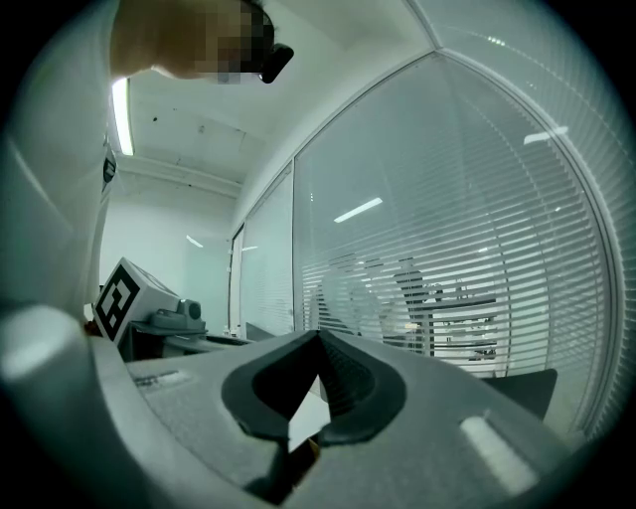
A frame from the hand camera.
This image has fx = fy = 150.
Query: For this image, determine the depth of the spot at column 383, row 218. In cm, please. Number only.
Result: 50.1
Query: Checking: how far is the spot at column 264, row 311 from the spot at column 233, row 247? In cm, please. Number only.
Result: 174.4
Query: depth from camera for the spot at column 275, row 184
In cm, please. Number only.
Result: 134.6
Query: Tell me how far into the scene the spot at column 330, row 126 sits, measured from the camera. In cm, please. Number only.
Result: 84.9
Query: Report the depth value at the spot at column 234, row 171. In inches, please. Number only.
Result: 91.7
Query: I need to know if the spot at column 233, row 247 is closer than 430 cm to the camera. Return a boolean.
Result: True
